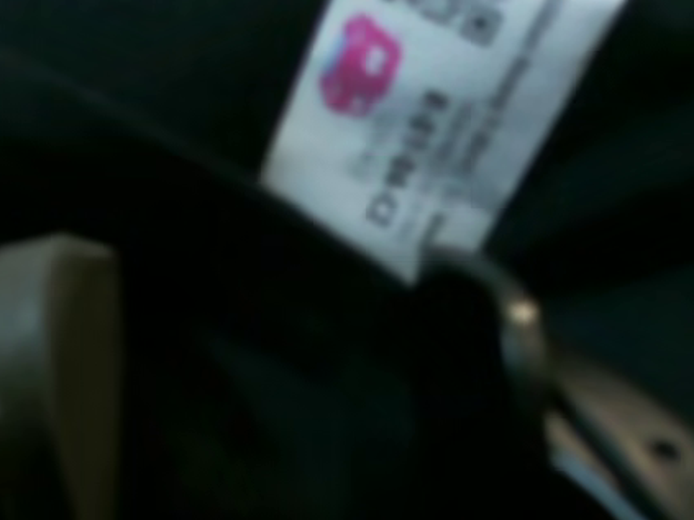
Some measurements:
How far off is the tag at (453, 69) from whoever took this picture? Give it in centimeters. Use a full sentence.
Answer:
Looking through the camera, the tag at (453, 69) is about 10.7 centimeters away.
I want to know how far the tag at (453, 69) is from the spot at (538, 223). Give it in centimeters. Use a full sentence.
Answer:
The direct distance between the tag at (453, 69) and the spot at (538, 223) works out to 2.1 centimeters.
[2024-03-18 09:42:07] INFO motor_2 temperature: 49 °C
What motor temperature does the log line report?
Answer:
49 °C
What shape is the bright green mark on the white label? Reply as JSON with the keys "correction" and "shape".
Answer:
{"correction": "The mark is pink, not green.", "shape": "a rounded, irregular blob"}
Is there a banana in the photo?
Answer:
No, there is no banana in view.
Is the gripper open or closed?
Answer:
The gripper looks open, with a wide gap between its two sides.
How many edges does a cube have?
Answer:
A cube has 12 edges.
